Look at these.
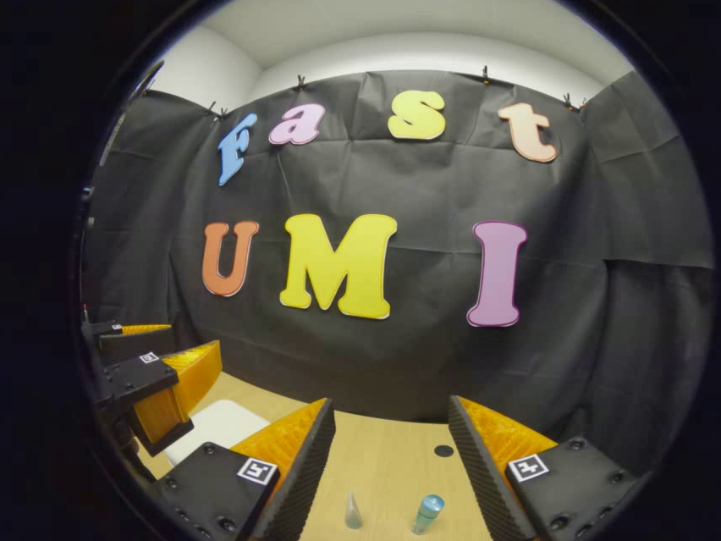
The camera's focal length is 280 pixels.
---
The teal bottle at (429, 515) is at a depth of 24.3 centimeters.
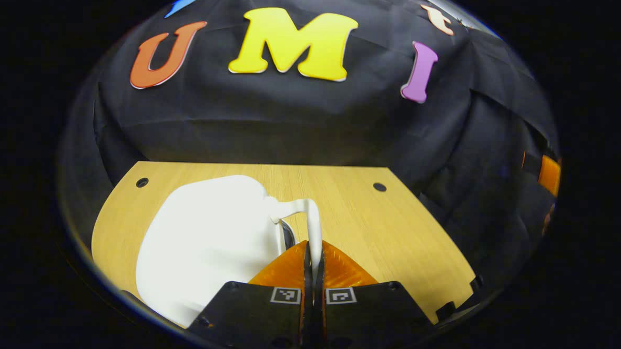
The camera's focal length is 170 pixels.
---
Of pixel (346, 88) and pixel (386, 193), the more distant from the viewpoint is pixel (386, 193).
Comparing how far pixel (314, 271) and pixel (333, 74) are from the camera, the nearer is pixel (314, 271).
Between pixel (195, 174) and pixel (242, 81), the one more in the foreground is pixel (242, 81).
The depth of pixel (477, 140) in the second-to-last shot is 71.8 centimeters.
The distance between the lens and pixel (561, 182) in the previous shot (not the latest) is 65.7 centimeters.
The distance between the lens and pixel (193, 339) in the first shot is 103.6 centimeters.
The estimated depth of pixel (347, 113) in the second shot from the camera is 46.5 centimeters.
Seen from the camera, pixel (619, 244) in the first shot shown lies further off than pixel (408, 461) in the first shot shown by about 8.5 centimeters.
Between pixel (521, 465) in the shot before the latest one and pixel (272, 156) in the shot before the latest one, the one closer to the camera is pixel (521, 465) in the shot before the latest one.
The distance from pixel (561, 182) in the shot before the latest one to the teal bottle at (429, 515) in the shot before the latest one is 99.4 centimeters.
